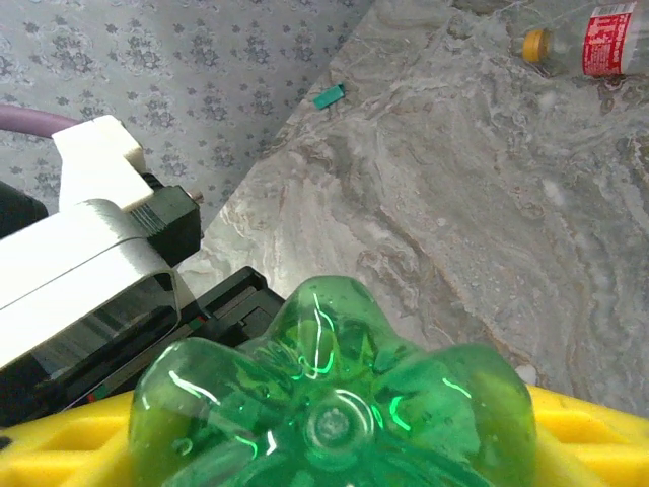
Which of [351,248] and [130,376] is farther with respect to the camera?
[351,248]

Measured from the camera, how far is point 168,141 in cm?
63.3

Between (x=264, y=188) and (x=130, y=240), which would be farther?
(x=264, y=188)

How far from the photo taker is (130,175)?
9.1 cm

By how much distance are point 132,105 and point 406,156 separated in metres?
0.40

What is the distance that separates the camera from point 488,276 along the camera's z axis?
39.8 cm

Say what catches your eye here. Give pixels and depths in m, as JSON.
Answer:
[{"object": "orange cap", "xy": [535, 46], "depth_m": 0.410}]

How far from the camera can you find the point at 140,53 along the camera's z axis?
0.55 m

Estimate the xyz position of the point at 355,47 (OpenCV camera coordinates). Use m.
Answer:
(0.048, -0.321, 0.642)

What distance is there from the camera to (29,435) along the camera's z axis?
65mm

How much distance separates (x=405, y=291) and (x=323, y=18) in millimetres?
498

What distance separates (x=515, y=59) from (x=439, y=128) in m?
0.12

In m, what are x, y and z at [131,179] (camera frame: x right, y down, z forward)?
(-0.044, -0.015, 0.090)

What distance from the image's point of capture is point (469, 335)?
0.39 m

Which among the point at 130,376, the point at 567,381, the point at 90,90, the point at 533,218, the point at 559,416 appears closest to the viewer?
the point at 559,416

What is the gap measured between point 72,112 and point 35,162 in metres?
0.09

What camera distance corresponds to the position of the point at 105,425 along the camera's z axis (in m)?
0.07

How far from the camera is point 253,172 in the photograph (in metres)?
0.69
